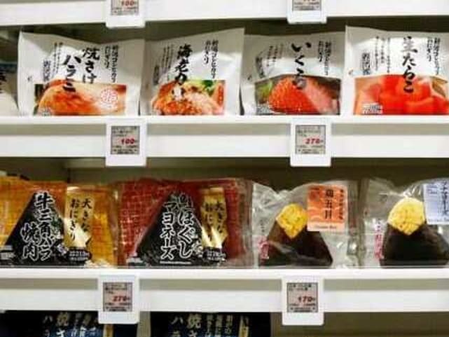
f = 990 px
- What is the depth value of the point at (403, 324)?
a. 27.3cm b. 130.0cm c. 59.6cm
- b.
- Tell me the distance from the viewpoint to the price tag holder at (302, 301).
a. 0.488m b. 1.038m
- b.
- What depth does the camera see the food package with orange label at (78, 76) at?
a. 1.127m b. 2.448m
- a.
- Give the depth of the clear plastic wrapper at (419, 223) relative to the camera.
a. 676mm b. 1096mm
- b.
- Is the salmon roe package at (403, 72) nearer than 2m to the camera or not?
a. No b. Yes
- b.
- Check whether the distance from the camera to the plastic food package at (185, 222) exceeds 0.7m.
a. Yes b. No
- a.
